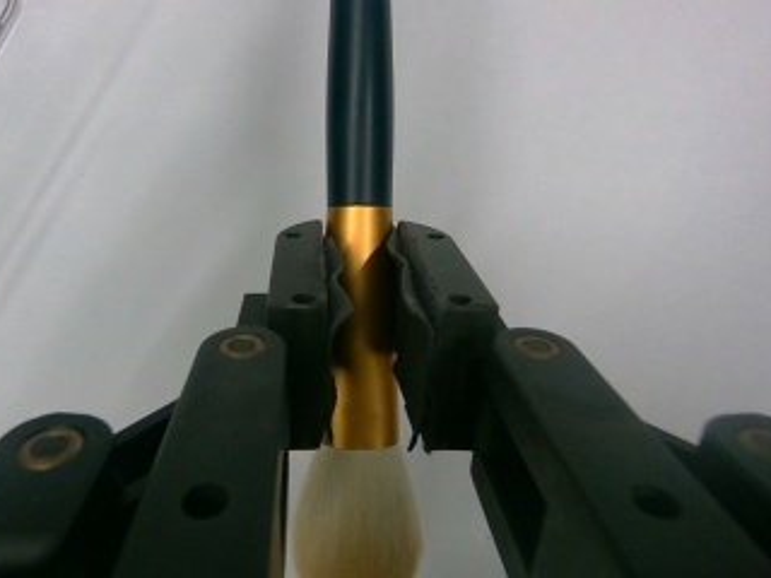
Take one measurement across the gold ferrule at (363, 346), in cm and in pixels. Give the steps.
Real size ≈ 4.6 cm
Edges: (362, 205), (365, 449)
Size in pixels = √((365 − 362)² + (449 − 205)²) = 244 px
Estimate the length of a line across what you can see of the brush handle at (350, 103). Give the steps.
Real size ≈ 1.1 cm
Edges: (328, 103), (391, 103)
Size in pixels = 391 − 328 = 63 px
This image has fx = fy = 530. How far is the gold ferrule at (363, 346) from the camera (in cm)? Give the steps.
Depth = focal length × real size ÷ size in pixels = 530 × 4.6 ÷ 244 = 10.0 cm
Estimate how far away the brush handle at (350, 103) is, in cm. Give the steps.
Depth = focal length × real size ÷ size in pixels = 530 × 1.1 ÷ 63 = 9.3 cm
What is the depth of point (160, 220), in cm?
16.0
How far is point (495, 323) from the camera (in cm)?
7.9
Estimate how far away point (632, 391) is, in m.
0.149
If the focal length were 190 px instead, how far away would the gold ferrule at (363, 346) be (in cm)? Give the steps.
Depth = focal length × real size ÷ size in pixels = 190 × 4.6 ÷ 244 = 3.6 cm
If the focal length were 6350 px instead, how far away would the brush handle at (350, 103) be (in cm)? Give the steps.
Depth = focal length × real size ÷ size in pixels = 6350 × 1.1 ÷ 63 = 110.9 cm
